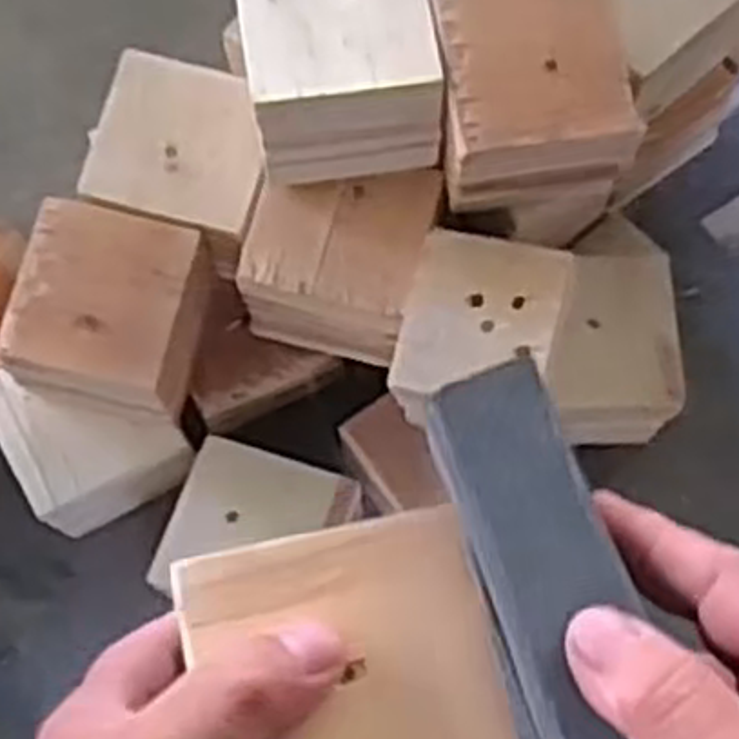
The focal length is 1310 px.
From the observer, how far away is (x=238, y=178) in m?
0.715

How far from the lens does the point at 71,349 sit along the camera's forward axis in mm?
685

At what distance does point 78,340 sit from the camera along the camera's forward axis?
0.686 metres

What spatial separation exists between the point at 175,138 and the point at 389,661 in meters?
0.422

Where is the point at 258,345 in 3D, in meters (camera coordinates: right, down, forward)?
(-0.063, -0.013, 0.761)

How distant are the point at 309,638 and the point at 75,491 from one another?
0.408 metres

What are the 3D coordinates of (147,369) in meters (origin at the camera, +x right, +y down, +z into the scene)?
(-0.114, 0.001, 0.681)

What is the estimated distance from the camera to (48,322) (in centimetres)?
68.8

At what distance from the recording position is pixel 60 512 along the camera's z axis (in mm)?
749

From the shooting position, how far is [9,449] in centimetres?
74.3

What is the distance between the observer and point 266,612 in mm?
378

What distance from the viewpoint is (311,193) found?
70.1 centimetres

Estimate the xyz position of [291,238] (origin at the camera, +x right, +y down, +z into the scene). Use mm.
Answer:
(-40, -67, 693)

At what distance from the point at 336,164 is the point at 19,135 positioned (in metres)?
0.303

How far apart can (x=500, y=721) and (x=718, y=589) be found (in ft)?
0.242

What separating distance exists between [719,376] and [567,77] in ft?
0.878

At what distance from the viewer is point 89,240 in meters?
0.701

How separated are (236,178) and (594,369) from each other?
22.3 centimetres
